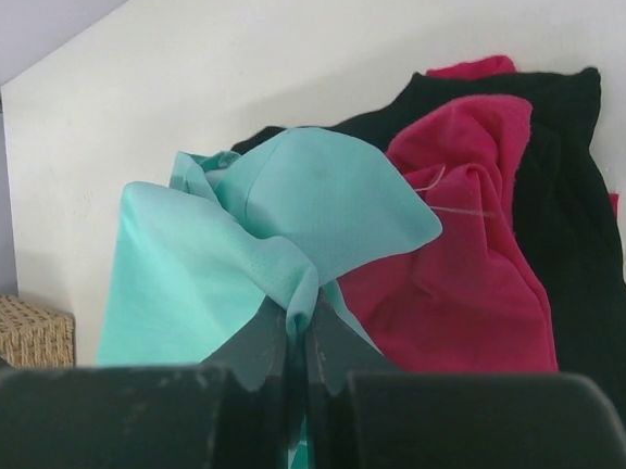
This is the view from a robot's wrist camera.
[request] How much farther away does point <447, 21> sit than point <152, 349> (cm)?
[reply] Roughly 7.4 cm.
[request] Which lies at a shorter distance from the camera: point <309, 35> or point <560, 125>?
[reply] That's point <560, 125>.
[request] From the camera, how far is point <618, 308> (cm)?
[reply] Point <618, 308> sits about 23.6 cm away.
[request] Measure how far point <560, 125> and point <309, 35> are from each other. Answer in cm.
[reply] The distance is about 22.0 cm.
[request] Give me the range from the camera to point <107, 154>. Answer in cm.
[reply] I'd say 54.8 cm.
